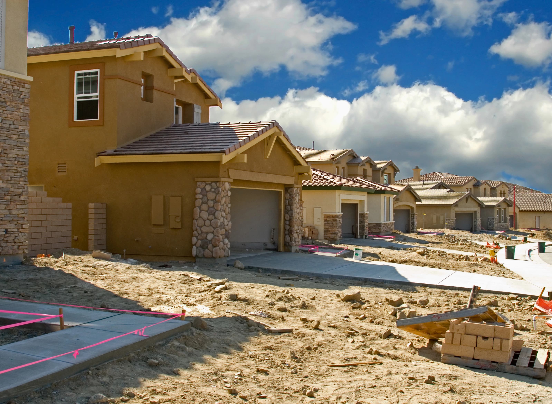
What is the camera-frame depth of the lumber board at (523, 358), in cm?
719.5
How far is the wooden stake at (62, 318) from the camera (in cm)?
668.4
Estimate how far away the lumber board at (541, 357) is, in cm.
710.5
